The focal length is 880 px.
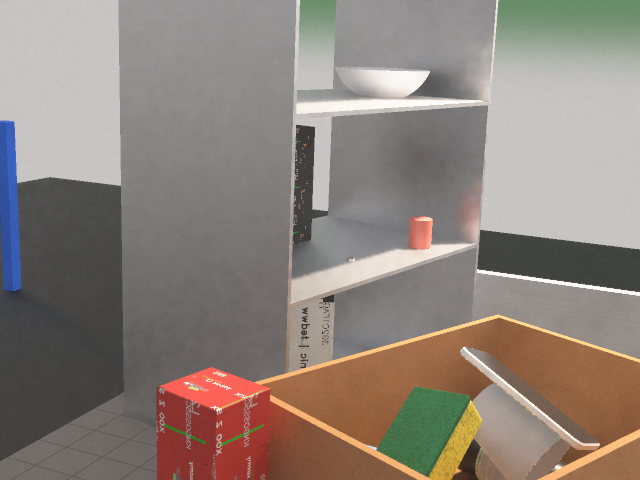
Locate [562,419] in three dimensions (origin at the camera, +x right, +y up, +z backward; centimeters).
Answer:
(24.1, -17.9, -87.3)

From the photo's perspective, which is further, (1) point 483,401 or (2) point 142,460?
(2) point 142,460

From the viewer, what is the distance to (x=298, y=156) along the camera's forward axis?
123.1 centimetres

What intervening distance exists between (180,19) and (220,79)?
0.299ft

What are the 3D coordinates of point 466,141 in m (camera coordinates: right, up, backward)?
(0.215, 0.145, -1.289)

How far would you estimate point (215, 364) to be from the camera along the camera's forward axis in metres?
1.056

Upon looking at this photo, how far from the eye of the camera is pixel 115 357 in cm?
309.9

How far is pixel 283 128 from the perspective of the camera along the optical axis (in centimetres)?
93.3

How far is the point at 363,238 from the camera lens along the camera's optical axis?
4.296 feet

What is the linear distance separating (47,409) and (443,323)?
168.8 centimetres

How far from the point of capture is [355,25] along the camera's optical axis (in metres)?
1.379

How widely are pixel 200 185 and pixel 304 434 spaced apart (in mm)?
358

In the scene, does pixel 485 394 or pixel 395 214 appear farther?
pixel 395 214

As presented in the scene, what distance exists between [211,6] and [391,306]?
625 millimetres

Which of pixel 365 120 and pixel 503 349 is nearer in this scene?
pixel 503 349

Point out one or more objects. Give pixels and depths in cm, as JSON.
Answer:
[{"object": "phone", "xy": [531, 399], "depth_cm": 87.0}, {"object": "cylinder", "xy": [420, 232], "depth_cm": 124.8}]

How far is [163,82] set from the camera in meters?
1.037

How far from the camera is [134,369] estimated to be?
1156 millimetres
